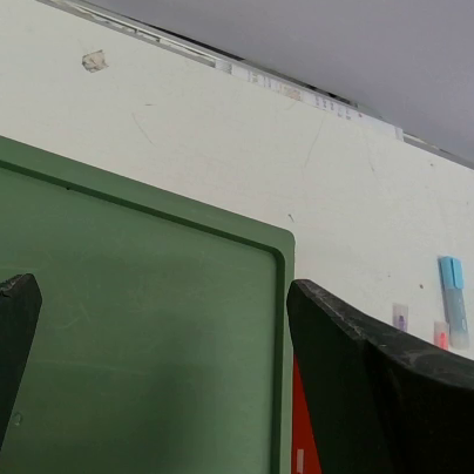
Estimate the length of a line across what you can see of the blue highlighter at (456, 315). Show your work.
True size ≈ 11.7 cm
Endpoints: (449, 256), (460, 347)
Size in the image = √((460 - 449)² + (347 - 256)²) = 92 px
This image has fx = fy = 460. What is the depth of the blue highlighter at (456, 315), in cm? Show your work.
Distance from the camera = focal length · true size / size in the image = 460 · 11.7 / 92 = 58.5 cm
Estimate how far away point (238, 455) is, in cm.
16.5
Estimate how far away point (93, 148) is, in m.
0.433
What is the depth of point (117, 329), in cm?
16.1
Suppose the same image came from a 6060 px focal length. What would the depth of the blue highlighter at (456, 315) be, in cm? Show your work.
Distance from the camera = focal length · true size / size in the image = 6060 · 11.7 / 92 = 770.7 cm
